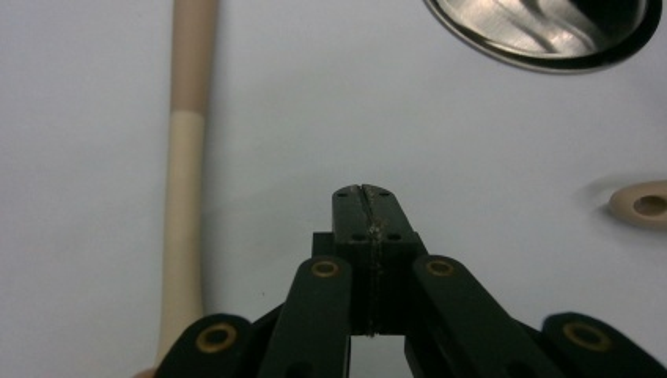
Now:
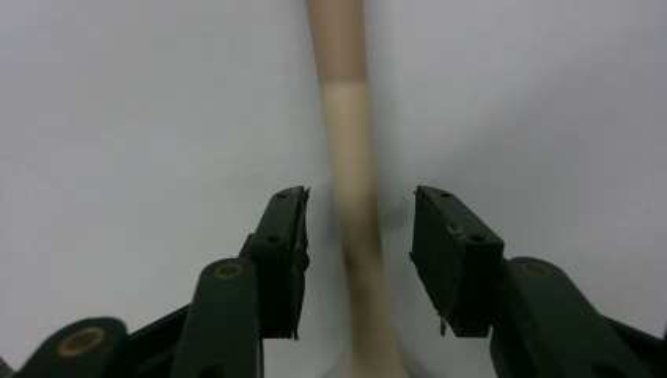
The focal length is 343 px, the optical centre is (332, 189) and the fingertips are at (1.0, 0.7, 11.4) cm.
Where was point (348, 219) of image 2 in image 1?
[173, 242]
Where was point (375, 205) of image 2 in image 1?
[204, 220]
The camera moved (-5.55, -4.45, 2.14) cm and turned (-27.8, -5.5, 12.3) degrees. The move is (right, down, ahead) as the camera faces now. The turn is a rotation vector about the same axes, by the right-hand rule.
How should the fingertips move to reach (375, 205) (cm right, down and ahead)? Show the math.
Same point in image 1: (204, 220)
Lens distortion: small
Without the rotation = (204, 220) rotated by (27.8, 5.5, -12.3) degrees = (226, 74)
Parallax in x = 226 - 375 = -149 px
Pixels from centre = 226 - 332 = -106 px
Depth = (focal length · move right - pixels from centre · move ahead) / parallax = (343 · (-5.55) - (-106) · 2.14) / (-149) = (-1903.65 - (-226.84)) / (-149) = -1676.81 / (-149) = 11.3 cm
Right of the camera = (x - centre x) · depth / focal length = (375 - 332) · 11.3 / 343 = 1.4 cm
Down from the camera = (y - centre y) · depth / focal length = (205 - 189) · 11.3 / 343 = 0.5 cm
From the fingertips = (right, down, depth) - fingertips = (1.4, 0.5, 11.3) - (1.0, 0.7, 11.4) = (0.4, -0.2, -0.1) cm
Between the fingers? yes
